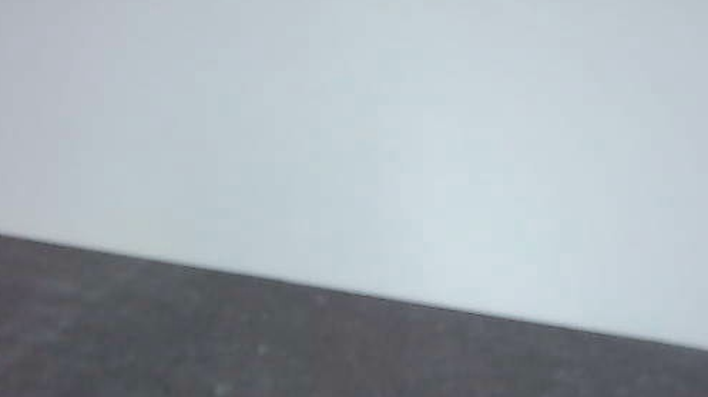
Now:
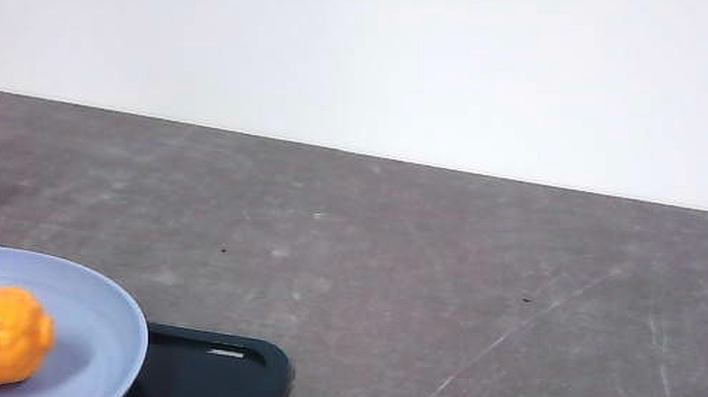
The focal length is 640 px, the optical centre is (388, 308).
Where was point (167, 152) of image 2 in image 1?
[116, 287]
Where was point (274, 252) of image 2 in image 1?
[217, 390]
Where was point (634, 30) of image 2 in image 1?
[551, 179]
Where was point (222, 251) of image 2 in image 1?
[165, 390]
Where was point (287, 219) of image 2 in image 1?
[231, 355]
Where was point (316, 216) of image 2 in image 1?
[260, 351]
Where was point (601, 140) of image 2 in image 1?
[529, 273]
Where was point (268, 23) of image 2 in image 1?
[219, 169]
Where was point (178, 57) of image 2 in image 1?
[132, 197]
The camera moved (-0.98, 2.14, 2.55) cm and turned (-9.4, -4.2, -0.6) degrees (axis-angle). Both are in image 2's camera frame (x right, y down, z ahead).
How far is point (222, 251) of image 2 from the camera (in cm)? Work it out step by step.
Match in image 1: (165, 390)
Lens distortion: small
With the camera's turn undone = (165, 390) rotated by (9.4, 4.2, 0.6) degrees = (218, 282)
Shift in y = 282 - 251 = 31 px
Pixels from centre = 282 - 308 = -26 px
Depth = (focal length * move down - pixels from centre * move ahead) / shift = (640 * 2.14 - (-26) * 2.55) / 31 = (1369.6 - (-66.3)) / 31 = 1435.9 / 31 = 46.3 cm
